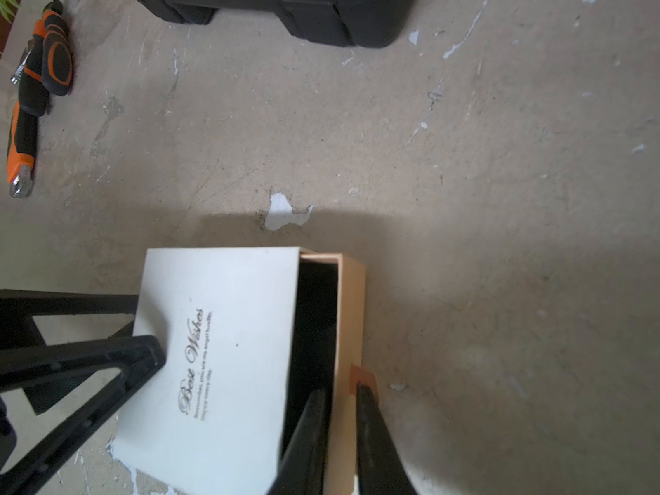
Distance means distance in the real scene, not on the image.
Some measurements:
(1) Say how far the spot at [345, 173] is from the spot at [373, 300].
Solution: About 6.3 cm.
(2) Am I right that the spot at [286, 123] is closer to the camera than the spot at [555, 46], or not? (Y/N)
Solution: N.
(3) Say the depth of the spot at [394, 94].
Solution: About 14.2 cm.
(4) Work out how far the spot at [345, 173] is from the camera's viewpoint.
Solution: About 14.6 cm.
